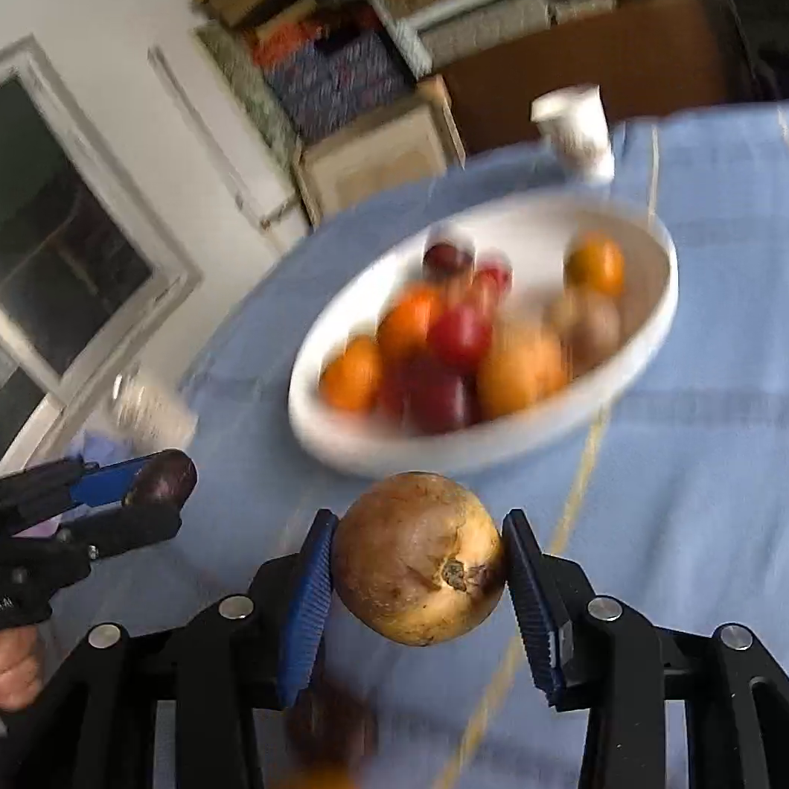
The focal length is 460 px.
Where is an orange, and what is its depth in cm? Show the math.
Pixel: (351, 379)
Endpoints: (341, 409), (365, 335)
Apparent span = sqrt((365 - 341)**2 + (409 - 335)**2) = 78 px
Physical span ~ 4.7 cm
Distance from the camera = focal length * physical span / apparent span = 460 * 4.7 / 78 = 27.7 cm
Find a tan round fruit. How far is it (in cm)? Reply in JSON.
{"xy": [417, 548], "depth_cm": 9.8}
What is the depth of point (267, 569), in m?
0.092
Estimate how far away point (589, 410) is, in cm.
20.7
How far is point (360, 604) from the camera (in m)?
0.099
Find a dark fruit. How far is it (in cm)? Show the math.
Pixel: (458, 336)
Endpoints: (443, 363), (478, 309)
Apparent span = sqrt((478 - 443)**2 + (363 - 309)**2) = 64 px
Physical span ~ 3.0 cm
Distance from the camera = focal length * physical span / apparent span = 460 * 3.0 / 64 = 21.6 cm
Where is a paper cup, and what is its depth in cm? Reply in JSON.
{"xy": [570, 117], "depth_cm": 35.5}
